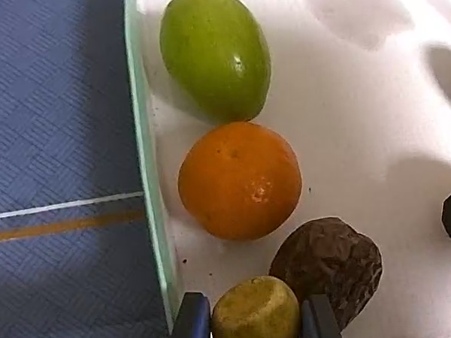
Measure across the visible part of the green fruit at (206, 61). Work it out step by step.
True size ~ 3.6 cm
Edges: (172, 78), (261, 34)
Size in pixels = sqrt((261 - 172)**2 + (78 - 34)**2) = 99 px
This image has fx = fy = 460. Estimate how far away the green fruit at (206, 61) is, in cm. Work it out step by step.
Depth = focal length * true size / size in pixels = 460 * 3.6 / 99 = 16.7 cm
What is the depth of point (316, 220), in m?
0.146
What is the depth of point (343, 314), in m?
0.135
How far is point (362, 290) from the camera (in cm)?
13.8
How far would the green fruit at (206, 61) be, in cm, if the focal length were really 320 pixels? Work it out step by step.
Depth = focal length * true size / size in pixels = 320 * 3.6 / 99 = 11.6 cm
